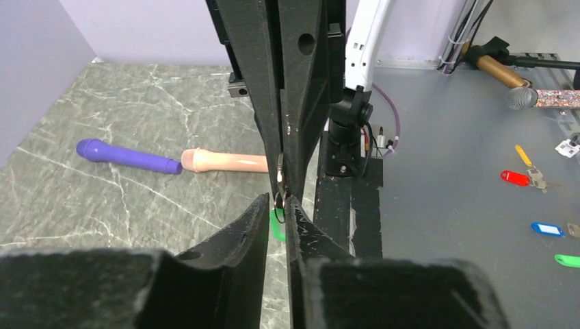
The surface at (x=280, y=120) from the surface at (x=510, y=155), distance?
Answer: Approx. 24.7 inches.
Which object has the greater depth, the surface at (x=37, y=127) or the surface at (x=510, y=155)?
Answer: The surface at (x=37, y=127).
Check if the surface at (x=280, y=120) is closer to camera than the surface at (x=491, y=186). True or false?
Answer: True.
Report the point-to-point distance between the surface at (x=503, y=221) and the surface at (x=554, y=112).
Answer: Approx. 13.2 inches.
